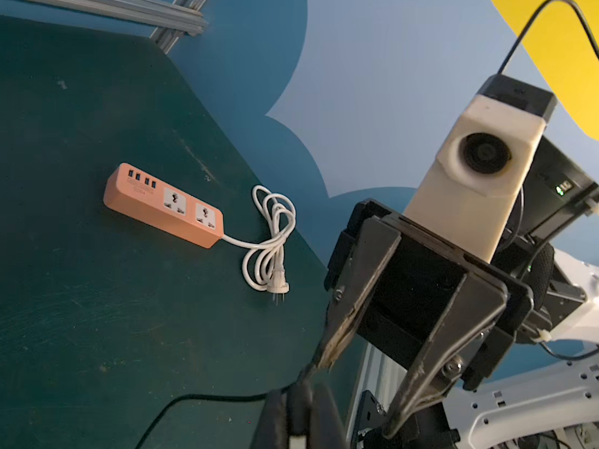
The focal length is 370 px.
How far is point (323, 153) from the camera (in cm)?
70.0
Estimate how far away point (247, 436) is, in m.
0.401
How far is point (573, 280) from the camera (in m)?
0.274
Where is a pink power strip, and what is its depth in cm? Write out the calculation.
Location: (162, 206)
Opposite edges: (107, 180), (222, 237)
Span in pixels = √((222 − 107)² + (237 − 180)²) = 128 px
Real span ≈ 15.5 cm
Distance from the camera = focal length × real span ÷ span in pixels = 370 × 15.5 ÷ 128 = 44.8 cm
